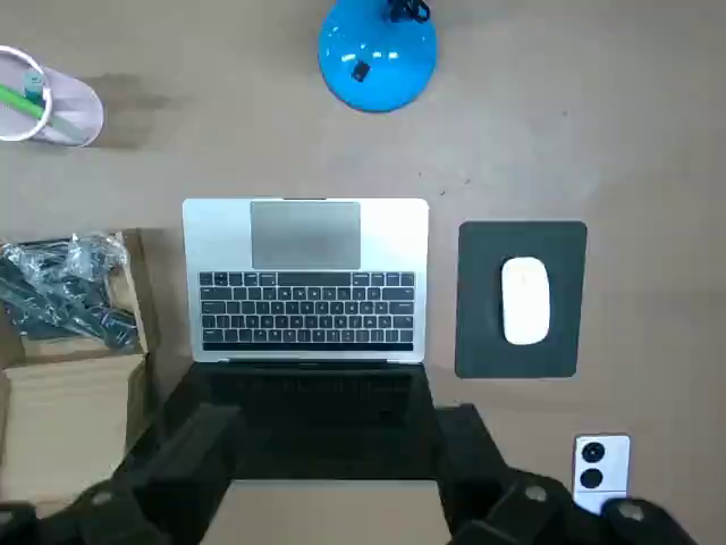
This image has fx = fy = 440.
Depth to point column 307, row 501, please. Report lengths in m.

In this image, the depth of point column 307, row 501 is roughly 0.618 metres.

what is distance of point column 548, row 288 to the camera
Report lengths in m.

Relative to the camera, point column 548, row 288 sits at a depth of 0.556 metres.

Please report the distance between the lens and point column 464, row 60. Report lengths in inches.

The range from the camera to point column 464, row 60 is 20.5 inches.

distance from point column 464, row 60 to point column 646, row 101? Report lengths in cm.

The 3D distance between point column 464, row 60 and point column 646, row 101 comes to 22.8 centimetres.

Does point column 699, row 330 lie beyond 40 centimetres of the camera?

yes

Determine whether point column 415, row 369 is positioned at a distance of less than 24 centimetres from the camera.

no

